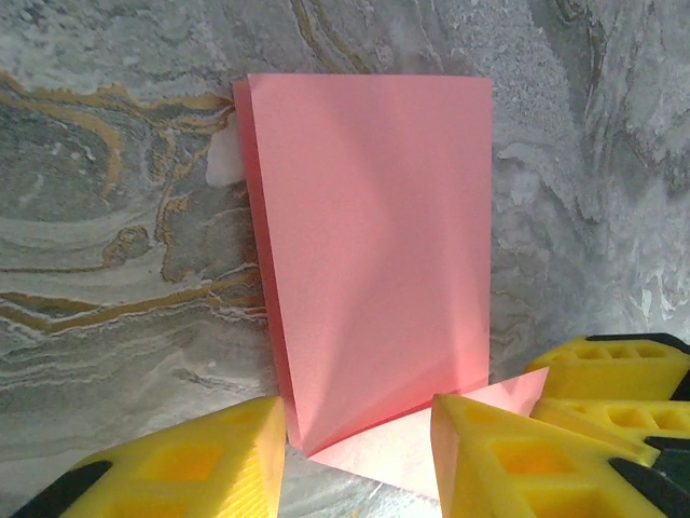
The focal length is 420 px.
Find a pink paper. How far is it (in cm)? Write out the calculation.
Position in the image: (370, 166)
Edges: (363, 76), (363, 431)
Apparent span = 431 - 76 = 355 px
Actual span ≈ 10.6 cm
Depth = focal length * actual span / apparent span = 420 * 10.6 / 355 = 12.5 cm
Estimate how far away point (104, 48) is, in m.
0.079
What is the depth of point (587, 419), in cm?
14.4
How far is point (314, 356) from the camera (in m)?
0.118
